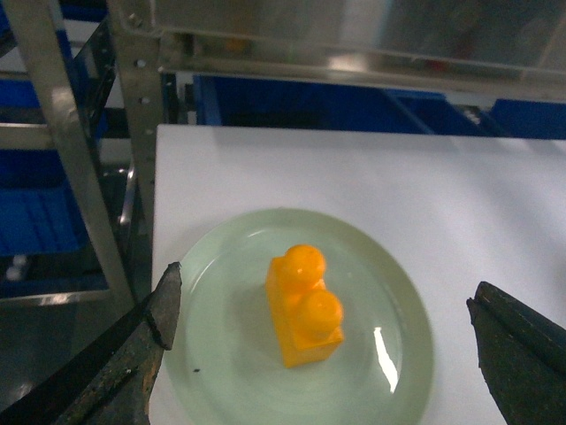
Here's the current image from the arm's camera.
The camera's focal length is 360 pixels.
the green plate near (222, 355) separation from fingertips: 152mm
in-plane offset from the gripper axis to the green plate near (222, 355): 52mm left / 120mm down
